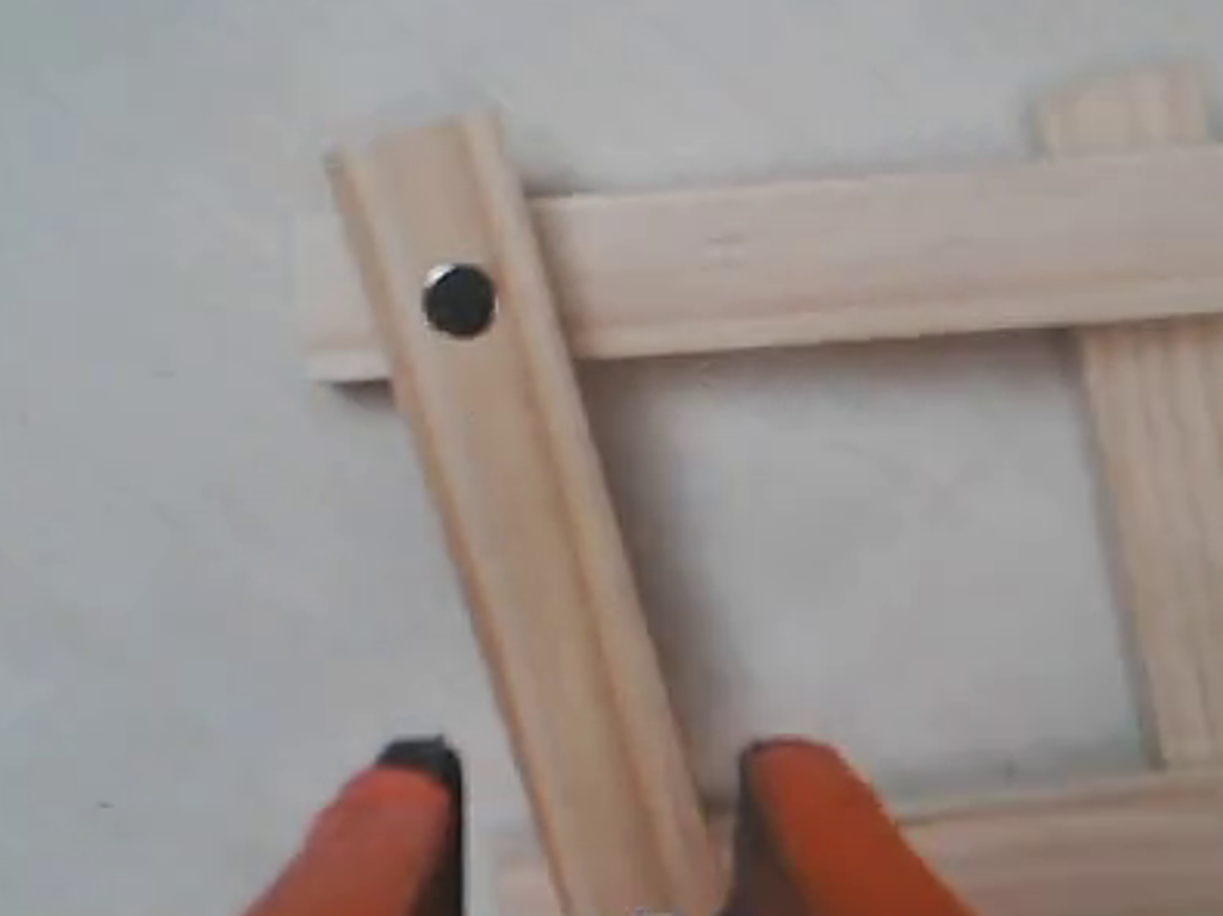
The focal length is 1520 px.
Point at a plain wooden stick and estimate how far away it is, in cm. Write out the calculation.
Location: (1218, 230)
Edge pixels: (933, 174), (945, 332)
Size in pixels = √((945 - 933)² + (332 - 174)²) = 158 px
Actual size ≈ 1.6 cm
Depth = focal length · actual size / size in pixels = 1520 · 1.6 / 158 = 15.4 cm
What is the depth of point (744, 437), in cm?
17.2
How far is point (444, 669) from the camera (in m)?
0.172
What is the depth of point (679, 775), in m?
0.163
